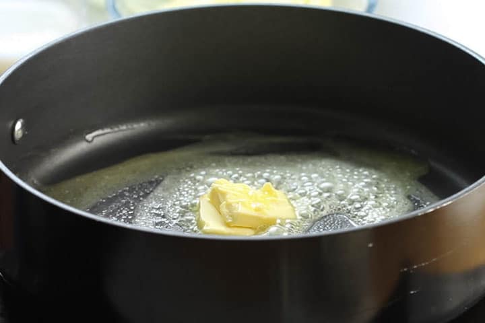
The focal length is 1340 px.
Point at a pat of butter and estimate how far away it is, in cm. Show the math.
Pixel: (242, 208)
Opposite edges: (199, 211), (292, 206)
Span in pixels = √((292 − 199)² + (211 − 206)²) = 93 px
Actual span ≈ 5.0 cm
Depth = focal length × actual span ÷ span in pixels = 1340 × 5.0 ÷ 93 = 72.0 cm
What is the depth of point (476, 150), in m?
0.774
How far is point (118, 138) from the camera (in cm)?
81.5
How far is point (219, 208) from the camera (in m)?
0.716
